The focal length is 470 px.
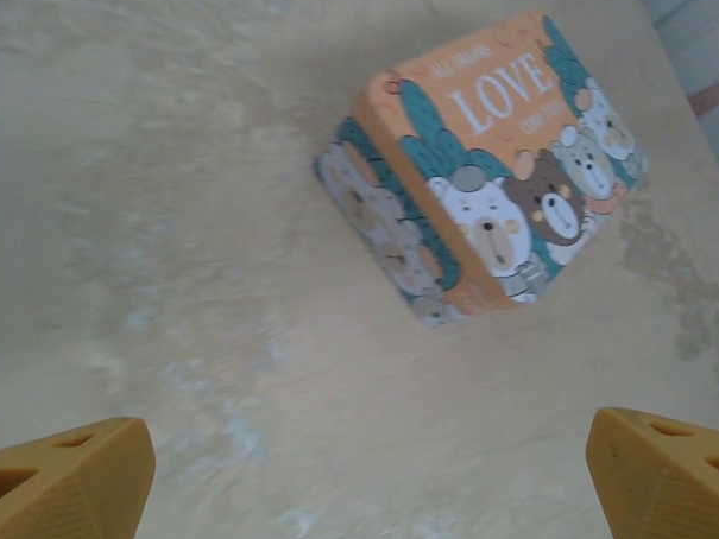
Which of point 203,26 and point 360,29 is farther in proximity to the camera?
point 360,29

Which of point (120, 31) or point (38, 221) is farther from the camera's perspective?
point (120, 31)

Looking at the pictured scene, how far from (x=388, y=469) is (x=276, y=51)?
0.250 m

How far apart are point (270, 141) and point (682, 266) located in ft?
1.266

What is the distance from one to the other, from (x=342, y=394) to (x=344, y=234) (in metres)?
0.089

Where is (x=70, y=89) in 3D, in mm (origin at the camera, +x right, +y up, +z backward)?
(-139, 87, -222)

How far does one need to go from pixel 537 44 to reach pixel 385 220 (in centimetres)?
15.2

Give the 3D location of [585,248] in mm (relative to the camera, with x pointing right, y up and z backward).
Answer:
(178, 16, -365)

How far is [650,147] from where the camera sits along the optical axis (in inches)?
17.98

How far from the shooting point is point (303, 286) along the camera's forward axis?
0.247 m

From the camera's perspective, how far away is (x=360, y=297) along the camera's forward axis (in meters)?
0.262

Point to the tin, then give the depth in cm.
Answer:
[485, 172], 22.8 cm

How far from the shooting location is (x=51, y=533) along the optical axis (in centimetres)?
6.7

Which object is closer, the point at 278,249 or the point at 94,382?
the point at 94,382

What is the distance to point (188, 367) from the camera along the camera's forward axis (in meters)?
0.211

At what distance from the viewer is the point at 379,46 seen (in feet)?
1.068

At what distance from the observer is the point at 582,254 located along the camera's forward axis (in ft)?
1.183

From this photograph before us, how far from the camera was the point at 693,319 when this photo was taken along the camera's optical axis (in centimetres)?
40.3
